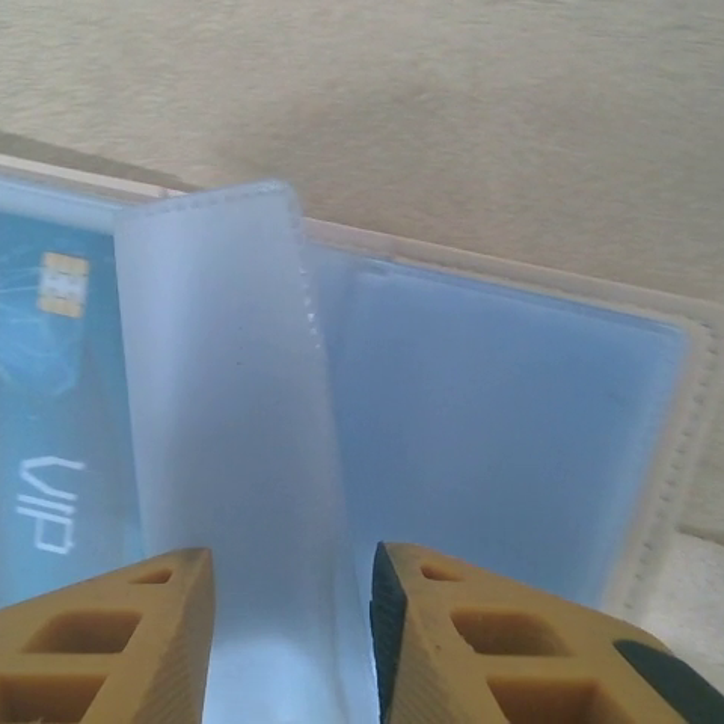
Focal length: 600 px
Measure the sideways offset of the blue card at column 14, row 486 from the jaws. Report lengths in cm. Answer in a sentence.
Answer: For the fingers to line up with the blue card at column 14, row 486, the hand should shift 5.9 cm left.
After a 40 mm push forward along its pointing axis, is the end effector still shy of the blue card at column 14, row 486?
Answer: No
